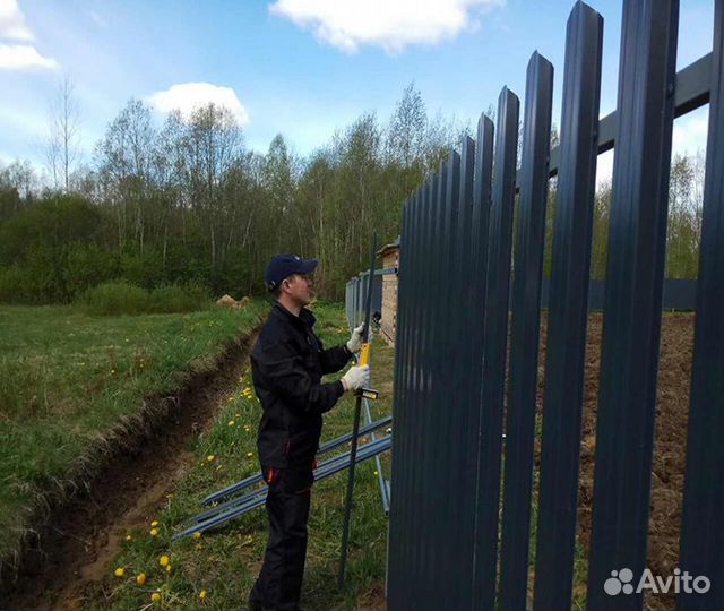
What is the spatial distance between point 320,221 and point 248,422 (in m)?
36.8

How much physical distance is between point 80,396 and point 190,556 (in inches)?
153

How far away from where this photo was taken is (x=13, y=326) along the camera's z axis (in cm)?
1752

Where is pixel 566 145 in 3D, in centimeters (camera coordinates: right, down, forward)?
(41, -32, 116)

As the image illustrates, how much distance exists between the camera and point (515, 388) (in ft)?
4.58

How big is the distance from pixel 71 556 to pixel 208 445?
2249 millimetres

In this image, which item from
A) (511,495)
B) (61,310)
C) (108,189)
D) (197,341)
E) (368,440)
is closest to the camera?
(511,495)

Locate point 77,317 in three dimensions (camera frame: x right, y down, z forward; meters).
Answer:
(-11.34, 0.47, 23.17)

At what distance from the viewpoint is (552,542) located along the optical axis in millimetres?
1152

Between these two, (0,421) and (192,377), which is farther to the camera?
(192,377)

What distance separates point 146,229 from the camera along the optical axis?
1572 inches

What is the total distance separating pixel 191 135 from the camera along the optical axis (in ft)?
132

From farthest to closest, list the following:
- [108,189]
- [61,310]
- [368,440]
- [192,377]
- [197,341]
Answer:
1. [108,189]
2. [61,310]
3. [197,341]
4. [192,377]
5. [368,440]

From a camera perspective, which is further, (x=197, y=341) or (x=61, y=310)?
(x=61, y=310)

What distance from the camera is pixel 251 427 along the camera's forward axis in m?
6.94

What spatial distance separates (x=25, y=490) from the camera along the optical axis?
447cm

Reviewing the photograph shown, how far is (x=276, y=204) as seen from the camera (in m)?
45.6

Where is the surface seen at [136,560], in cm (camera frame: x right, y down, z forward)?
(-161, 182, 415)

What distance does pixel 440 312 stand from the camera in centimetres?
222

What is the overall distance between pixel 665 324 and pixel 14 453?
8926mm

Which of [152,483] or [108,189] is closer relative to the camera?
[152,483]

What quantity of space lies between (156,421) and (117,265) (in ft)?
99.5

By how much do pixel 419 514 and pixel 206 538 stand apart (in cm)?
256
